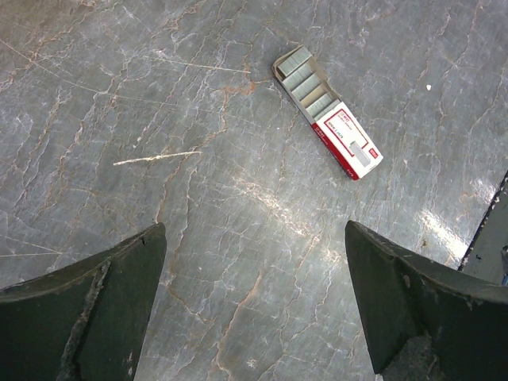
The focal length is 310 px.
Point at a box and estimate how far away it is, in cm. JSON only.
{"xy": [297, 71], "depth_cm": 29.5}
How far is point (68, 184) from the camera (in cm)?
23.0
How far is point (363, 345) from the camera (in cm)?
29.5
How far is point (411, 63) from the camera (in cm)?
35.2
